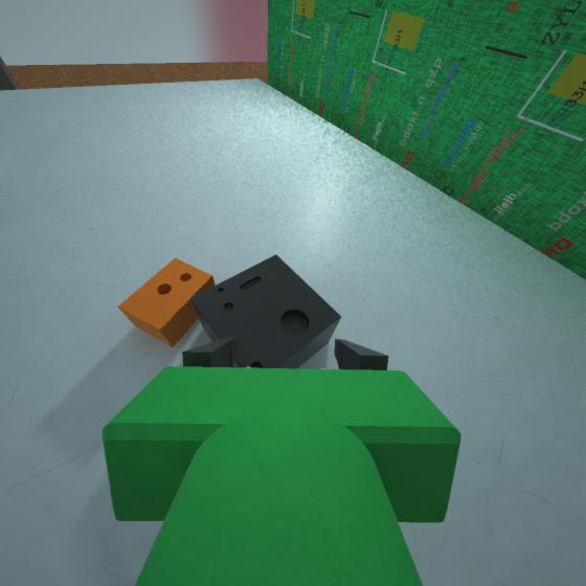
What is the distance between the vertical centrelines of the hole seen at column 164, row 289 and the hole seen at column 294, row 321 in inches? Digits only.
5.3
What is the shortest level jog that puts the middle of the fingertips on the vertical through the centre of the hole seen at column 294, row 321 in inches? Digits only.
1.3
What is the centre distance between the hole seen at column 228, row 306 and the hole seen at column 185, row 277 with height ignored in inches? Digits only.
2.7
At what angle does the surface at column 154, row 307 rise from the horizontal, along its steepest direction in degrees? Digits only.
0
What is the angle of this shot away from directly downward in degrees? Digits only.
37
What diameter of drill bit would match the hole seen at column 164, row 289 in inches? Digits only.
0.5
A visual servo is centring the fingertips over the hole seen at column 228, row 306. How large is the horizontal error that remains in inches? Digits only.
2.6
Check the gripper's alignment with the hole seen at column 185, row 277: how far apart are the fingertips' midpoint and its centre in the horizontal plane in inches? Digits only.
5.4
